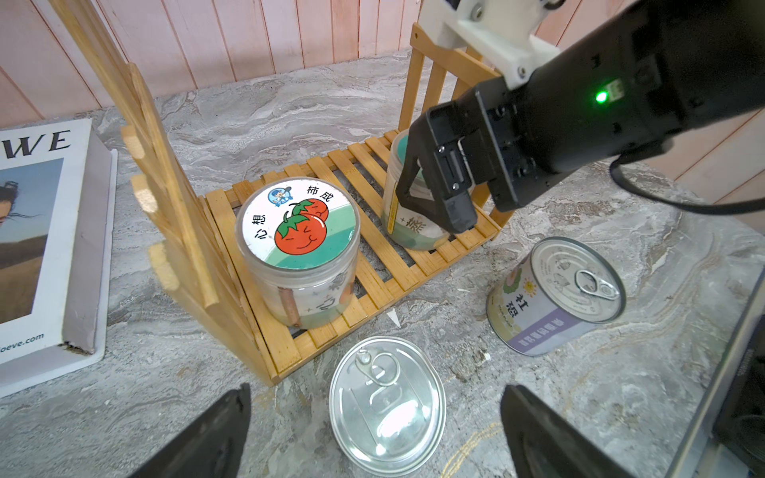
the tomato jar at (299, 221) overall length (m) ... 0.110
the tomato jar at (299, 221) grip opening (m) ... 0.075
depth reading for the tomato jar at (299, 221) (m) ... 0.180
